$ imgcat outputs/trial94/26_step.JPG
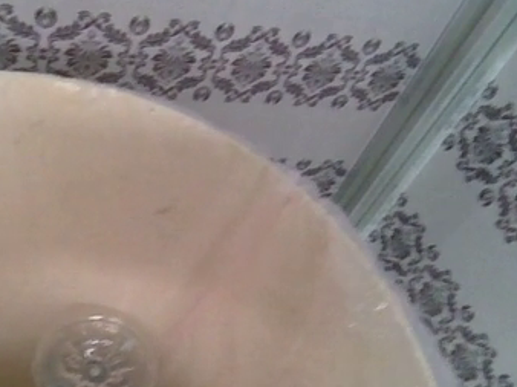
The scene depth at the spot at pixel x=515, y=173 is 46 centimetres.
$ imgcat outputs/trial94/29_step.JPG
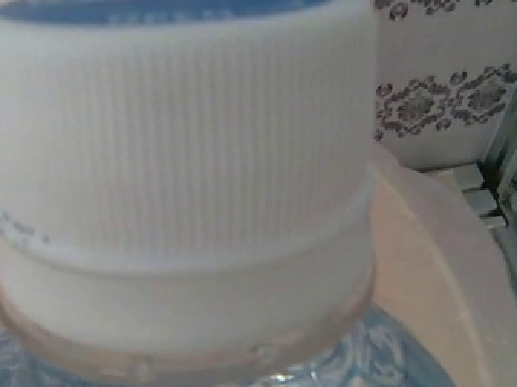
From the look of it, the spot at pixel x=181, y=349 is 7 centimetres from the camera.
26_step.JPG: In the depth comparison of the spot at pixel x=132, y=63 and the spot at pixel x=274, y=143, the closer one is the spot at pixel x=132, y=63.
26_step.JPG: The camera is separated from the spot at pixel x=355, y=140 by 55 centimetres.
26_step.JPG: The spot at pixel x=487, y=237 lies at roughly 48 centimetres from the camera.
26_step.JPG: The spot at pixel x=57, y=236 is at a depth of 29 centimetres.
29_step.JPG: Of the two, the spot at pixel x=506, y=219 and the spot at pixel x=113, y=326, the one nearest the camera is the spot at pixel x=113, y=326.
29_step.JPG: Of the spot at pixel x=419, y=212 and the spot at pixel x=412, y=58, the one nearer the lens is the spot at pixel x=419, y=212.
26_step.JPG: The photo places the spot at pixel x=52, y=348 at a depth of 31 centimetres.
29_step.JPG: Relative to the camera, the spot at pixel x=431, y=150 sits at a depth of 57 centimetres.
